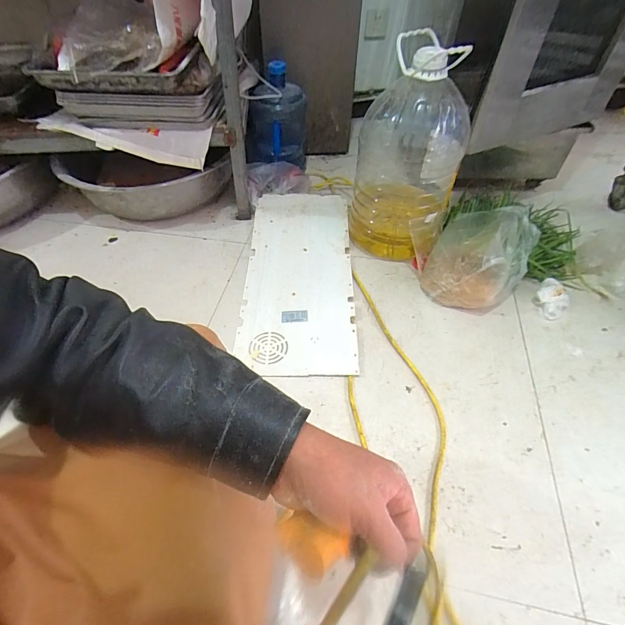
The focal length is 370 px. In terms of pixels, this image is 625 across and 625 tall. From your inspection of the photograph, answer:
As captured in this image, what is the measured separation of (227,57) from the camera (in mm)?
1017

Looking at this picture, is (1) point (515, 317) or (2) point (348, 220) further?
(2) point (348, 220)

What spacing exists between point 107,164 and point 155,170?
15.6 cm

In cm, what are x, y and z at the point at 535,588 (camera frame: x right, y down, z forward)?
(36.7, 45.7, 62.1)

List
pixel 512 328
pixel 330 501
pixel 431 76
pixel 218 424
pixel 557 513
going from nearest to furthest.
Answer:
pixel 330 501 < pixel 218 424 < pixel 557 513 < pixel 431 76 < pixel 512 328

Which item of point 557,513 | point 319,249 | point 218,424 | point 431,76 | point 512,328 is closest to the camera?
point 218,424

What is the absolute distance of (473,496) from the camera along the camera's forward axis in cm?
71.3

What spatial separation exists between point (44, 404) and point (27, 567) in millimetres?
141

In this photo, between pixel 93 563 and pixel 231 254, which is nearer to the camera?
pixel 93 563

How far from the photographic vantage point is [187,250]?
1247mm

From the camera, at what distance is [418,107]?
34.50 inches

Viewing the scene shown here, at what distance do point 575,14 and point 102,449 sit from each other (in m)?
1.288

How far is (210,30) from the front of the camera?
2.997ft

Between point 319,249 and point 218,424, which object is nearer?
point 218,424

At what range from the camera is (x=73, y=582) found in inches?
11.72

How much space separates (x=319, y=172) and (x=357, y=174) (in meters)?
0.437

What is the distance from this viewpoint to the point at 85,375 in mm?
269

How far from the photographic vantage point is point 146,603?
314 mm

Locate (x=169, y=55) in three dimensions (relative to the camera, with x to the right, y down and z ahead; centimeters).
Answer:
(-37.9, -67.6, 97.7)

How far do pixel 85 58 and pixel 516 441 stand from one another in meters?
1.327

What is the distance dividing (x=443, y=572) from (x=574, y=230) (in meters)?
1.043

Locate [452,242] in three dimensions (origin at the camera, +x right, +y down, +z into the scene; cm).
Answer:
(37.4, -18.7, 102.7)

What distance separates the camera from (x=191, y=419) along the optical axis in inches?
10.19
